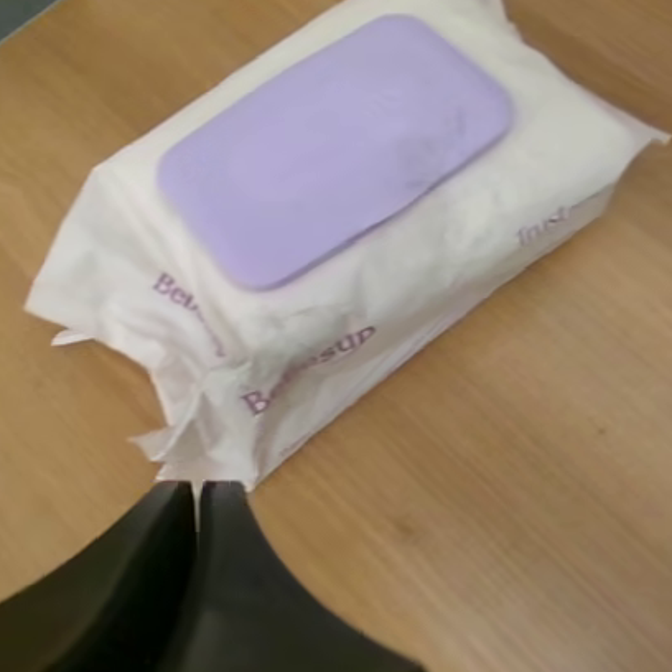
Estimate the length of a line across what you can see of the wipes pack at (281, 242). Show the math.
Actual size: about 18.0 cm
Edge pixels: (132, 360), (530, 47)
Size in pixels = sqrt((530 - 132)^2 + (360 - 47)^2) = 506 px
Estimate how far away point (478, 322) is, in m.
0.260
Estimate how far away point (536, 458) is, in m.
0.240
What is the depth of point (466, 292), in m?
0.222
